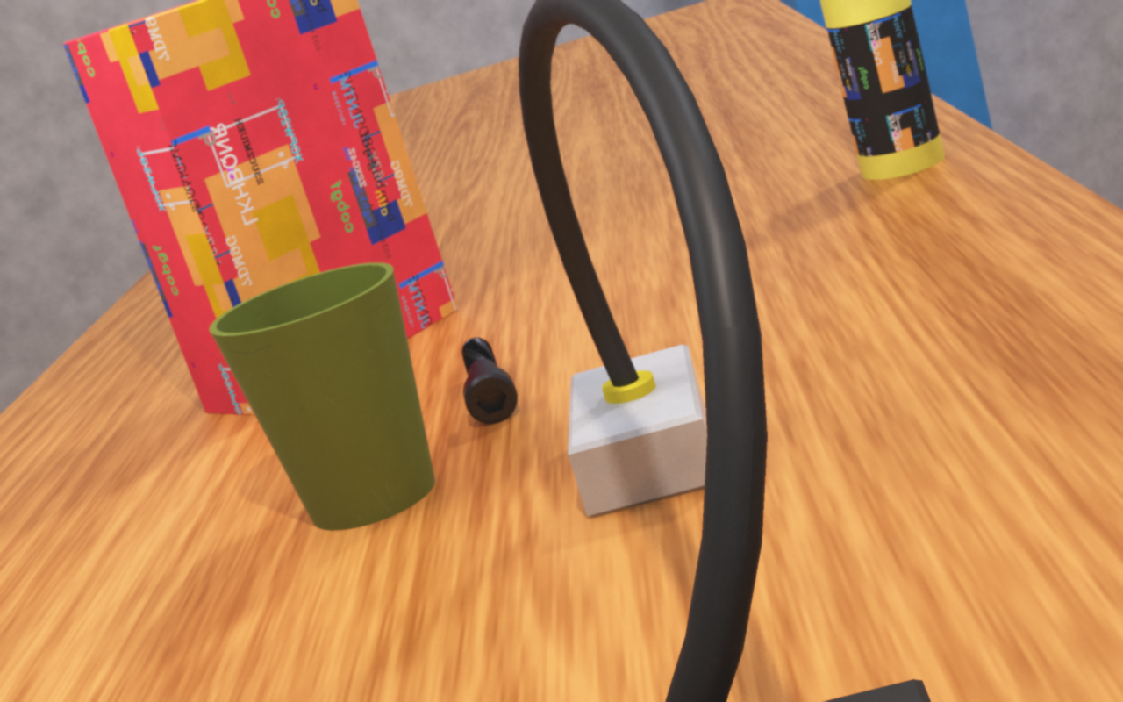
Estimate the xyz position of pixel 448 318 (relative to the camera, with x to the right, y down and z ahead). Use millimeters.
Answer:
(-68, -20, 925)

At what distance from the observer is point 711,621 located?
277 millimetres

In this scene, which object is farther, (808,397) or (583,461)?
(808,397)

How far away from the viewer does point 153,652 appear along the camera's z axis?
0.583 m

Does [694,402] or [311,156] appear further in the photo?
[311,156]

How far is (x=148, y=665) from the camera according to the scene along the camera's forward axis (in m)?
0.573

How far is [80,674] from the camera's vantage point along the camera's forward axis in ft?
1.914

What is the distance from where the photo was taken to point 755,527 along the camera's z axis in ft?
0.903

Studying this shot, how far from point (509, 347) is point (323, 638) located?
0.996 ft

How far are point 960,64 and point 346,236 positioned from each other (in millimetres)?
2337

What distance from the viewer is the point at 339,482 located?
0.634 meters

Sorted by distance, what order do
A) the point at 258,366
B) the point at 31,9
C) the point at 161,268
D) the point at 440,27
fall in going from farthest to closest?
the point at 440,27, the point at 31,9, the point at 161,268, the point at 258,366

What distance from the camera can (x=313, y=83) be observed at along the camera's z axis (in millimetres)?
857

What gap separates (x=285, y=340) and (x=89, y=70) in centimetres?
28.7

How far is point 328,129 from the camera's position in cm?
86.4

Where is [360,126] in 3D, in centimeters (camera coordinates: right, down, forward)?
(-11.6, -12.9, 88.1)

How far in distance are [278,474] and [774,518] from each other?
0.962 feet
